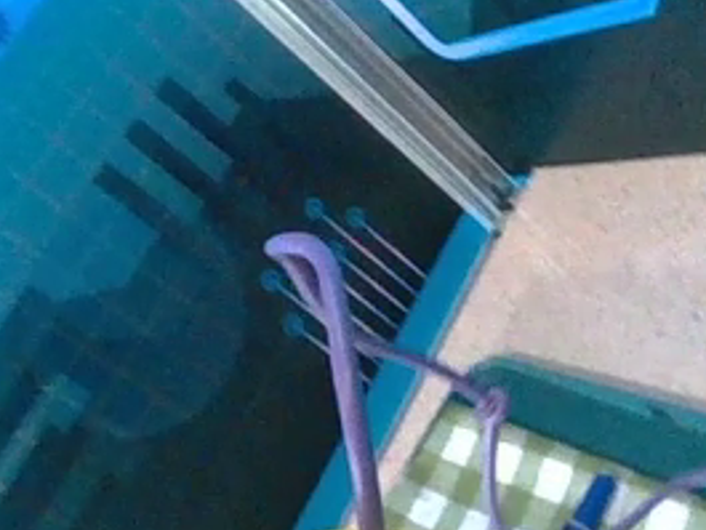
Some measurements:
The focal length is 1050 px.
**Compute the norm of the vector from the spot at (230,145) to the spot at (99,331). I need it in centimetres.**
Somewhere around 18.2 cm.

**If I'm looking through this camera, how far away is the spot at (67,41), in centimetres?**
It's roughly 76.5 cm from the lens.

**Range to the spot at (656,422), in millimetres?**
Roughly 649 mm.

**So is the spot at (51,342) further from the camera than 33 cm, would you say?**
Yes

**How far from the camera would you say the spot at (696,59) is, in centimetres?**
Somewhere near 68.9 cm.

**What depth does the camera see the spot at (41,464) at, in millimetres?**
Roughly 756 mm from the viewpoint.

